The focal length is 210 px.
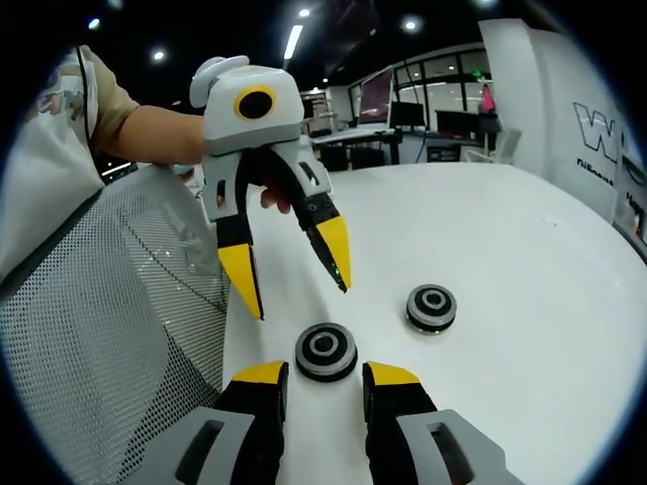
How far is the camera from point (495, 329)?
133 mm

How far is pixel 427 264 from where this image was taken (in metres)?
0.217

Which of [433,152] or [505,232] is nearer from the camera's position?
[505,232]

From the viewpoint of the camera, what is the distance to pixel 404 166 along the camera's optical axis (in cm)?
59.6

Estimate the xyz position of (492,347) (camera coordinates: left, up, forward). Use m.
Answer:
(-0.135, -0.073, 0.122)

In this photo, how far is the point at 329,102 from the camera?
3751 millimetres

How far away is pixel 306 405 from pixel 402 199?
1.185 feet

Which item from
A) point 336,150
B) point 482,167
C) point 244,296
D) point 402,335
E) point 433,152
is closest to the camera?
point 244,296

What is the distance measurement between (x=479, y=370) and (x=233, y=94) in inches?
10.14

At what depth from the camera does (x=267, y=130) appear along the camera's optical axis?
13.3 cm

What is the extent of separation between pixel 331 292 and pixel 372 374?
0.118 meters

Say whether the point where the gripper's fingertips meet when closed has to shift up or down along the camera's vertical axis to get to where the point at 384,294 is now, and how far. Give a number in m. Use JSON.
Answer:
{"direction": "up", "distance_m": 0.027}

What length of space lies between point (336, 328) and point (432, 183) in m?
0.447

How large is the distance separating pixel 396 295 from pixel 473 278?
92mm

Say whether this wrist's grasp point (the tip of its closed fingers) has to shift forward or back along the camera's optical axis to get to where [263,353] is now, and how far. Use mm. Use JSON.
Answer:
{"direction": "forward", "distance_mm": 30}

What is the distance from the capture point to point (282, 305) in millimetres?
197

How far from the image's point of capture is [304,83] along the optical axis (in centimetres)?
343.9

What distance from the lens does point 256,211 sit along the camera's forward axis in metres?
0.415

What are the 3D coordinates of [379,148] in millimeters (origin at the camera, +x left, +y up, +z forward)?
(-585, 1187, 2059)

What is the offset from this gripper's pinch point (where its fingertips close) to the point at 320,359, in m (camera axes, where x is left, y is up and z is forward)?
(0.007, -0.005, 0.003)

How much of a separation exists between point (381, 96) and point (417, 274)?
66.0cm

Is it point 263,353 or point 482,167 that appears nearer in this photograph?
point 263,353

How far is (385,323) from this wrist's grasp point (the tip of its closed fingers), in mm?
60

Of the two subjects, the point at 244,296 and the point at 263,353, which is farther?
the point at 263,353

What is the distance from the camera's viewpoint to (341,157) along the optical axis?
289.3cm

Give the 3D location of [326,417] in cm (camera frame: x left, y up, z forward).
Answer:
(0.0, -10.3, 10.9)

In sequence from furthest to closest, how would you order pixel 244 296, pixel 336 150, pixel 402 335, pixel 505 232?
pixel 336 150 → pixel 505 232 → pixel 402 335 → pixel 244 296
